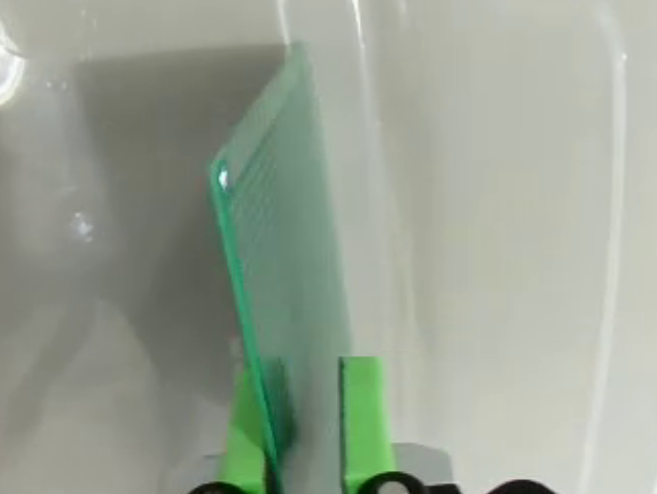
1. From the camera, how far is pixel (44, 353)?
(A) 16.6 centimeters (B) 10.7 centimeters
A
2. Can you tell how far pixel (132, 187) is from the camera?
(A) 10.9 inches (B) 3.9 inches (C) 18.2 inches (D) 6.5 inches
D
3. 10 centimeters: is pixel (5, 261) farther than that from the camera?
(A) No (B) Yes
B
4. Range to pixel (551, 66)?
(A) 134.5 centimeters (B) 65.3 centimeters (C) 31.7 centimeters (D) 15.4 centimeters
D
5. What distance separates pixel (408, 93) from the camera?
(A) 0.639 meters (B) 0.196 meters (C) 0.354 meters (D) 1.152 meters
B
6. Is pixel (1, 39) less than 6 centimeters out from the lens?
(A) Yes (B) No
B
